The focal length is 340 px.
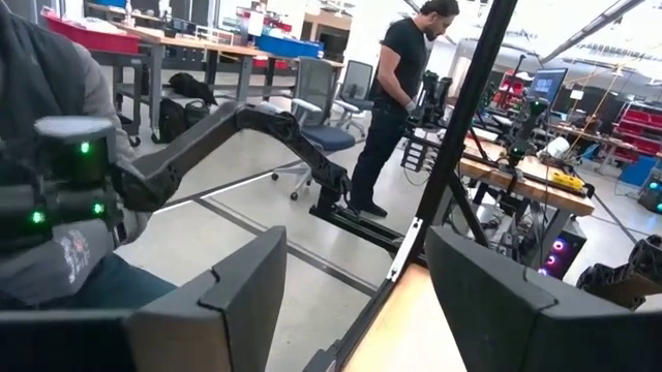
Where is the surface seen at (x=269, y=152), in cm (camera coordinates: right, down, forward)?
(-68.0, -36.3, 382.7)

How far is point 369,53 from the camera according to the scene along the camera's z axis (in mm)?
5212

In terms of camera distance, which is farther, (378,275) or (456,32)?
(456,32)

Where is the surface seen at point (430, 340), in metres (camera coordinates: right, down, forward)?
(0.172, 0.264, 0.564)

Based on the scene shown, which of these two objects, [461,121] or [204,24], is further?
[204,24]

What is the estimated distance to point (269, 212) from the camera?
257.4cm

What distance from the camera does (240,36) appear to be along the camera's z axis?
13.035 feet

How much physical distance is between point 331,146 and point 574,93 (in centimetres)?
446.0

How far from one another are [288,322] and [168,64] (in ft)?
10.11

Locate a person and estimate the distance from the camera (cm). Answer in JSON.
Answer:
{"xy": [398, 93], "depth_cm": 213.5}

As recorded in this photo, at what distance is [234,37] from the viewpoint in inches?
148.29

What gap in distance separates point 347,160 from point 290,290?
6.860 ft

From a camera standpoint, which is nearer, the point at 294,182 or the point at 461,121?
the point at 461,121

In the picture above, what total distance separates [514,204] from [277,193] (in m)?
2.10

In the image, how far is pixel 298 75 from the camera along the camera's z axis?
2.73m

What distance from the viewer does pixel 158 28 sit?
3.30m

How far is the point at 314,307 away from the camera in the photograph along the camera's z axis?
1775mm

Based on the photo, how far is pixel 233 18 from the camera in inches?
158.29
